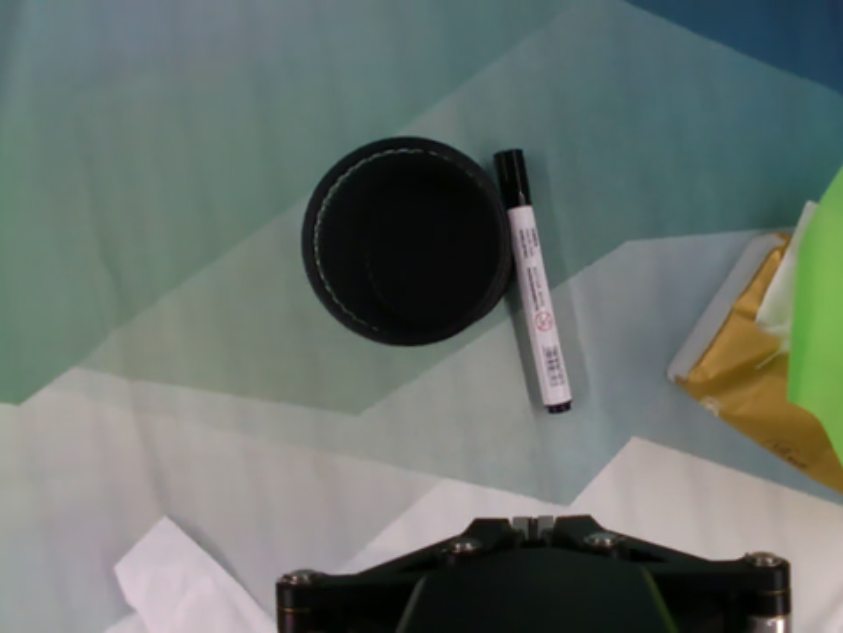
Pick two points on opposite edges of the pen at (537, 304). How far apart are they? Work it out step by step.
Physical span ≈ 14.2 cm
Endpoints: (506, 150), (559, 412)
Span in the image = √((559 − 506)² + (412 − 150)²) = 267 px
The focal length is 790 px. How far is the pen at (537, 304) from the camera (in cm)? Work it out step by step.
Distance = focal length × physical span ÷ span in the image = 790 × 14.2 ÷ 267 = 42.0 cm
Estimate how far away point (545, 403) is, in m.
0.427
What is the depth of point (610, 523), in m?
0.441
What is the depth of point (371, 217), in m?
0.427
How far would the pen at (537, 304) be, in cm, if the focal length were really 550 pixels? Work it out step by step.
Distance = focal length × physical span ÷ span in the image = 550 × 14.2 ÷ 267 = 29.3 cm
